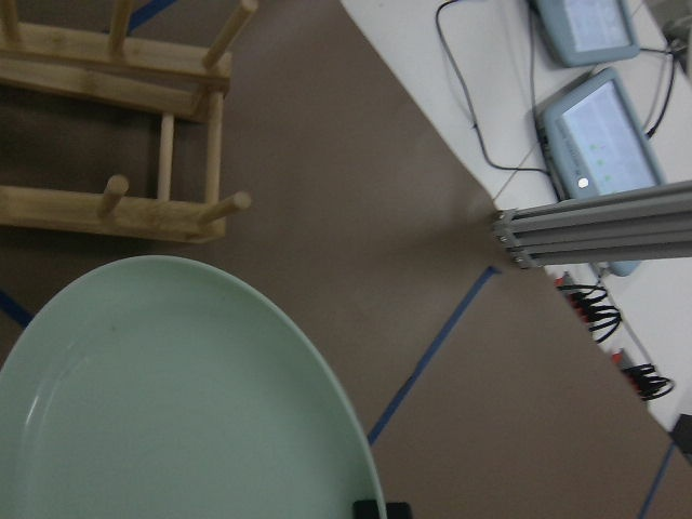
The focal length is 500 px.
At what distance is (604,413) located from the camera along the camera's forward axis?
2.090 ft

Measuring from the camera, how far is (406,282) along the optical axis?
504mm

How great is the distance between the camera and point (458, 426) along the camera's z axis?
523 mm

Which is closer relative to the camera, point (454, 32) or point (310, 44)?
point (310, 44)

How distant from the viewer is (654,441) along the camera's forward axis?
68.4 cm

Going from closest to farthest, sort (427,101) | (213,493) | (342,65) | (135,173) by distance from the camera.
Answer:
(213,493)
(135,173)
(342,65)
(427,101)

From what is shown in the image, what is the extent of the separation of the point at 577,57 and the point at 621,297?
386 millimetres

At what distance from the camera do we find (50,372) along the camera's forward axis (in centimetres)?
22.4

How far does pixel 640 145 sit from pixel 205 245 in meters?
0.77

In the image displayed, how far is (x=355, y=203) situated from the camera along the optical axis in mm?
482

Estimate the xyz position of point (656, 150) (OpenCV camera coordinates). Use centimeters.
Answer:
(56.2, -20.2, 90.8)

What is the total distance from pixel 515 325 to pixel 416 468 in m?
0.20

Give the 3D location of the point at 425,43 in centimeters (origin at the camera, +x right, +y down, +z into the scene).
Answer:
(10.5, -29.2, 67.0)

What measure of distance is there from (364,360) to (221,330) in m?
0.28

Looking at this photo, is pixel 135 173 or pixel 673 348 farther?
pixel 673 348

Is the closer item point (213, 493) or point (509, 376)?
point (213, 493)

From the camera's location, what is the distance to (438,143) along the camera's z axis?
0.54 meters

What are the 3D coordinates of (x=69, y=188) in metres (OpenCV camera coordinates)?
(-0.201, -0.054, 0.365)

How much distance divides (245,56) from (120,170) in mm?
149

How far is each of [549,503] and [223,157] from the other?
0.52 metres

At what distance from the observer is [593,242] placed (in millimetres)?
473

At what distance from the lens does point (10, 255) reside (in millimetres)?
346

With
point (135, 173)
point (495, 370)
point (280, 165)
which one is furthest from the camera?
point (495, 370)
